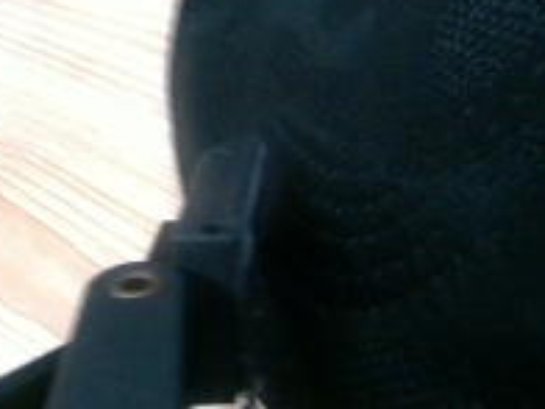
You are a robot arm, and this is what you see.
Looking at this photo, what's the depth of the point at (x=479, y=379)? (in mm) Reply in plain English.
Seen from the camera, the point at (x=479, y=379) lies at a depth of 68 mm.

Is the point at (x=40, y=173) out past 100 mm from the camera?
yes

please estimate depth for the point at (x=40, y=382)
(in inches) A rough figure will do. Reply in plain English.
The point at (x=40, y=382) sits 3 in from the camera.

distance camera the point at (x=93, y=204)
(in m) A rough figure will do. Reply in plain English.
Seen from the camera, the point at (x=93, y=204) lies at a depth of 0.17 m.

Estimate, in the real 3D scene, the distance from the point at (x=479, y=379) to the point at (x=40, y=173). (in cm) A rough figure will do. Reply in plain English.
The Euclidean distance from the point at (x=479, y=379) to the point at (x=40, y=173) measures 15 cm.

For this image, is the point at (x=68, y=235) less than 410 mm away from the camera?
yes

